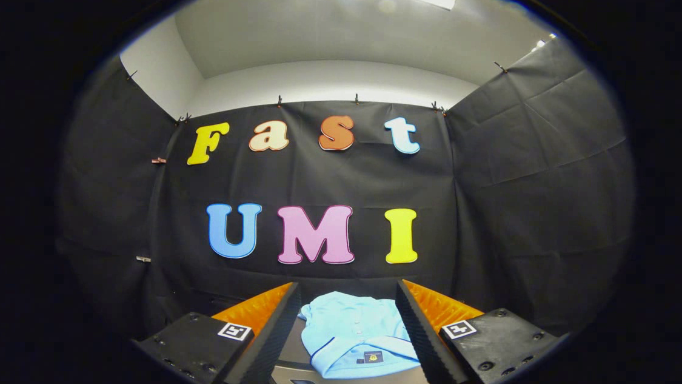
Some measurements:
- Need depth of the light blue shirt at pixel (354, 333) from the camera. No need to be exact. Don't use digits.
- twenty-eight centimetres
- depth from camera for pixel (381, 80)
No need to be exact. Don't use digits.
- one hundred ninety-six centimetres
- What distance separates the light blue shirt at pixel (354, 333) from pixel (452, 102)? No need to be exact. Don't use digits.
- two hundred sixty-four centimetres
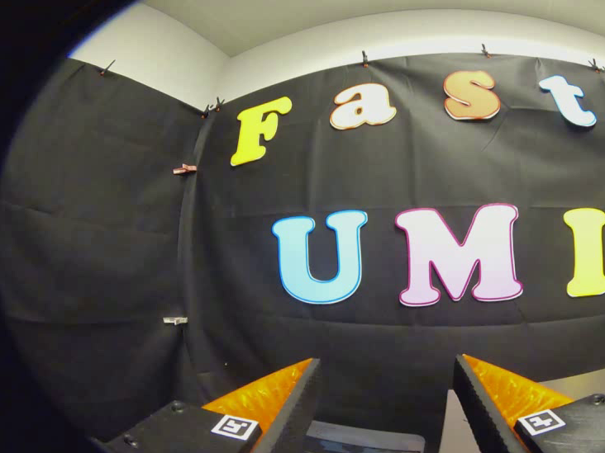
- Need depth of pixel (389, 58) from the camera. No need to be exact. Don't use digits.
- eighty-seven centimetres
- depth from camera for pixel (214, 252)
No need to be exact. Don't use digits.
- one hundred five centimetres
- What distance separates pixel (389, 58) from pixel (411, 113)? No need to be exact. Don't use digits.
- thirty-nine centimetres
